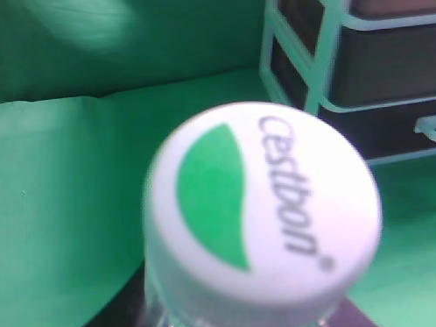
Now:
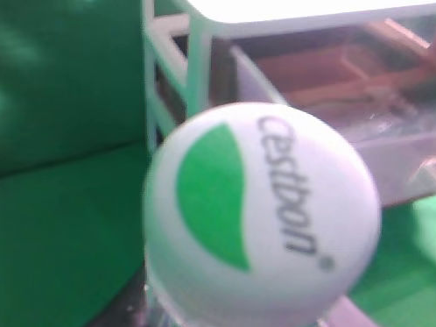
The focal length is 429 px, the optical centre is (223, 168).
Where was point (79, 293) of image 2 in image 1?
hidden
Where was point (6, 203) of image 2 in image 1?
[125, 116]
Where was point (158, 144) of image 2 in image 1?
[271, 67]
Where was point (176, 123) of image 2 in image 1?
[300, 39]
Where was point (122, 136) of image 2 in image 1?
[234, 60]
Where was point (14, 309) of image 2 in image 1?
[135, 208]
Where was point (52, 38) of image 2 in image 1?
out of view
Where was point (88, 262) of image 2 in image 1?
hidden
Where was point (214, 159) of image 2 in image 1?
moved
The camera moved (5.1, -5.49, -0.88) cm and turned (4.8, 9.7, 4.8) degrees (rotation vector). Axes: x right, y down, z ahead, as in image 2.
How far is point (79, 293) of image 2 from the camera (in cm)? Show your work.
Match in image 1: hidden, so can't triangulate
Depth ≈ 49.0 cm
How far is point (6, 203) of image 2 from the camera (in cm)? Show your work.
Match in image 1: (125, 116)
Lens distortion: small
Without the rotation = (125, 116) rotated by (-4.8, -9.7, -4.8) degrees = (43, 162)
Parallax in y = 162 - 203 = -41 px
Pixels from centre = 162 - 168 = -6 px
Depth = (focal length * move down - pixels from centre * move ahead) / parallax = (429 * (-5.49) - (-6) * (-0.88)) / (-41) = (-2355.21 - 5.28) / (-41) = -2360.49 / (-41) = 57.6 cm
